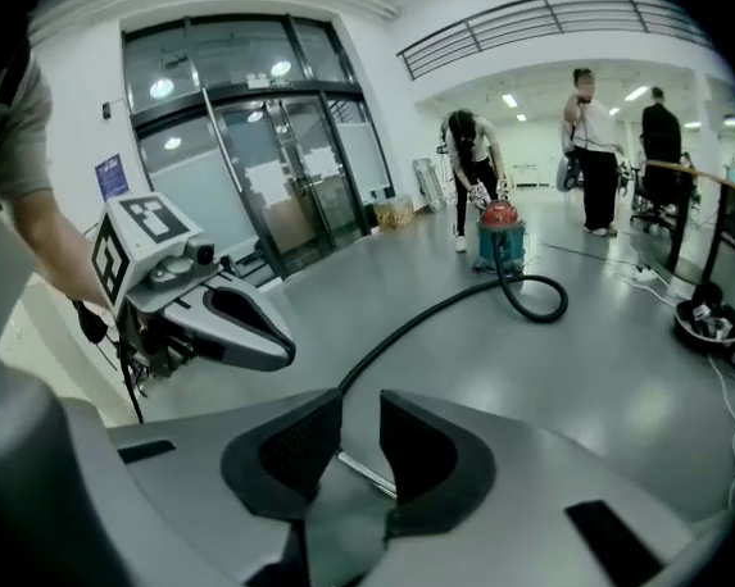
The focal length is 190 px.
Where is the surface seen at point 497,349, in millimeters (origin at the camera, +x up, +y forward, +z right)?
(-243, 758, 577)

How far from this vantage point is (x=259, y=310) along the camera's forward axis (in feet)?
0.56

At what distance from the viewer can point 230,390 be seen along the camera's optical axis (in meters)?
0.95

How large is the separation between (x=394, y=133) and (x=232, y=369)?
4.21 m

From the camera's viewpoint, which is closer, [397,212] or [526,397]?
[526,397]

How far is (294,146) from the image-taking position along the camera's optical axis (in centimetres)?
224.0

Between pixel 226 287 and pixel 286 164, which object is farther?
pixel 286 164

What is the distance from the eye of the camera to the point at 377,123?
292.5cm

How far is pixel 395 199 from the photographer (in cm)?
311.4

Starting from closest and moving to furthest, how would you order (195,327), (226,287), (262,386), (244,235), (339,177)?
(195,327), (226,287), (262,386), (244,235), (339,177)

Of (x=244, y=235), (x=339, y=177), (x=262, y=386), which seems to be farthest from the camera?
(x=339, y=177)

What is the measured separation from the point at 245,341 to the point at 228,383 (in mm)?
1299

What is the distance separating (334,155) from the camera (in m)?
2.68

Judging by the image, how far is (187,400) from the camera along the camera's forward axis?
918 millimetres

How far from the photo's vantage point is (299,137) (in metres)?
2.25

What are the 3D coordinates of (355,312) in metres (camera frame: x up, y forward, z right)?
(-0.129, 1.341, -0.081)

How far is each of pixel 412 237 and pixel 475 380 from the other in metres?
2.15

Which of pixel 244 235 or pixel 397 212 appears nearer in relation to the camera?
pixel 244 235

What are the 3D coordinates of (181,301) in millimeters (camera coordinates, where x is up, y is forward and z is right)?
(-6, 112, -142)

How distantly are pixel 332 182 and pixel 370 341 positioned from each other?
2693 millimetres

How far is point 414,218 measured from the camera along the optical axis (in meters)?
3.56

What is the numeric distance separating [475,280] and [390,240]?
1.64 metres

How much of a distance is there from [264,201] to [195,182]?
2.917ft
